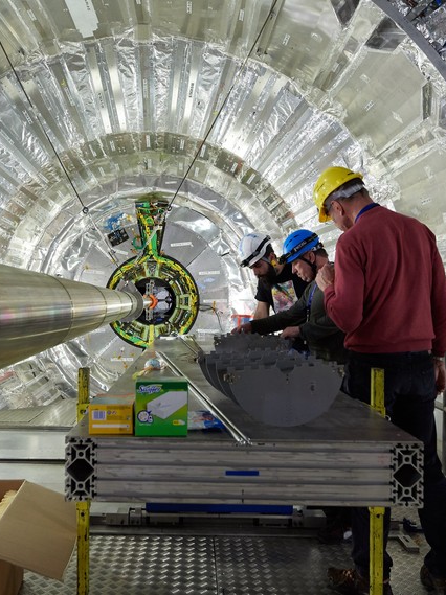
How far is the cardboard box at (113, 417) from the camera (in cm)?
129.3
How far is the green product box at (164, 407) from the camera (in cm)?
129.0
